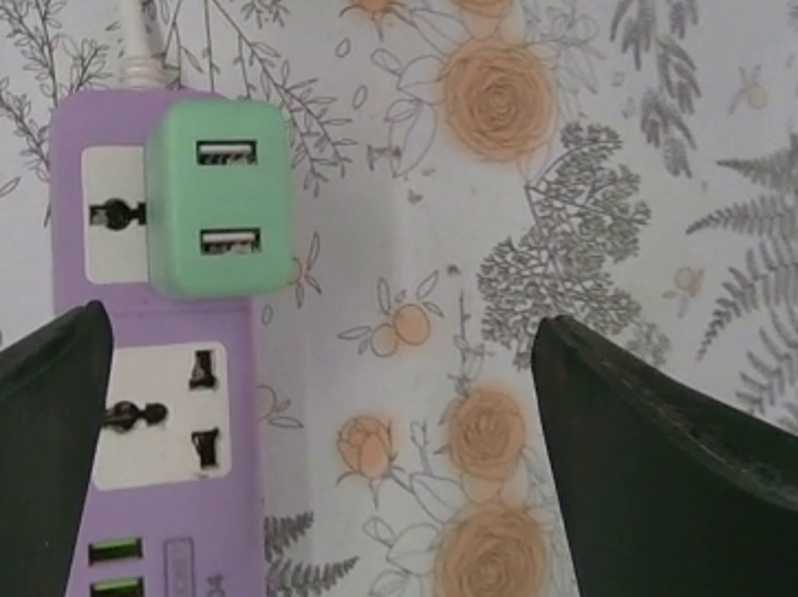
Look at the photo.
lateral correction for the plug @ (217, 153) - Left by 0.021 m.
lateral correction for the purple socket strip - Left by 0.030 m.
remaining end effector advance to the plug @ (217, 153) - 0.042 m.
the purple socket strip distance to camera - 0.213 m.
